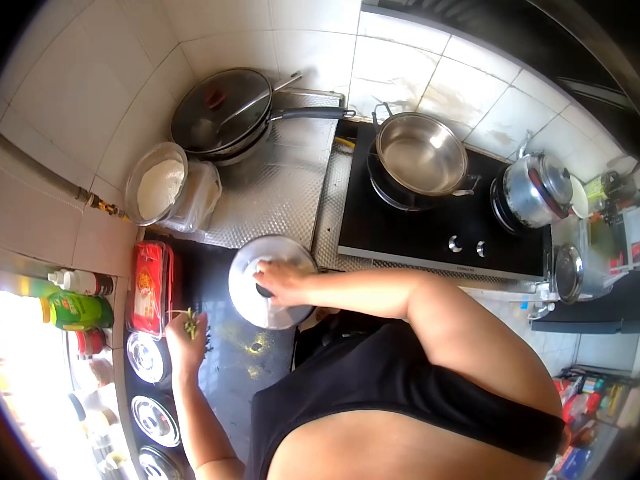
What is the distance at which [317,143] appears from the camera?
65.5cm

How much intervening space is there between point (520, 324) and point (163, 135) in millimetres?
2191

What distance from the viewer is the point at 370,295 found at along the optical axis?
365mm

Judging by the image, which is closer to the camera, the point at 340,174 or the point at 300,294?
the point at 300,294

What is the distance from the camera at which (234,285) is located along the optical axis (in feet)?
1.736

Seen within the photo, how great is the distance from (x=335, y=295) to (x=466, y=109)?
0.620m

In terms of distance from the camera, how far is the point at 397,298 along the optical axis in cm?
34.2

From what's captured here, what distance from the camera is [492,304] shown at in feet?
4.167

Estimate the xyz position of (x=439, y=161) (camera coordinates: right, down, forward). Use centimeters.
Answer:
(32.4, -21.6, 59.1)

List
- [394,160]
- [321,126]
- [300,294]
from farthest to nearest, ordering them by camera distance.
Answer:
[321,126] → [394,160] → [300,294]

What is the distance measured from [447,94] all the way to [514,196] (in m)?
0.348

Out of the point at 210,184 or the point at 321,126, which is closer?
the point at 210,184

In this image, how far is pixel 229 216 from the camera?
0.613m

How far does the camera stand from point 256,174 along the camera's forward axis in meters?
0.634

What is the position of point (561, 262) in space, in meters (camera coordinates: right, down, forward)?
(0.868, 0.091, 0.560)

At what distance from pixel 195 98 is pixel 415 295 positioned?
0.706 metres

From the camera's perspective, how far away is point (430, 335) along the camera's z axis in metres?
0.240

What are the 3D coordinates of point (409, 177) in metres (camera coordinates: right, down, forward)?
(0.230, -0.161, 0.593)

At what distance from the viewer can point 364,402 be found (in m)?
0.191

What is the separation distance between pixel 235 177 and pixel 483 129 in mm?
781

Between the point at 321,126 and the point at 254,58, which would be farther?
the point at 321,126

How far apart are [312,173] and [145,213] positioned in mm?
433

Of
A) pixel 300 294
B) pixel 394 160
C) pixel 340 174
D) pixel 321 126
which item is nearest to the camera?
pixel 300 294
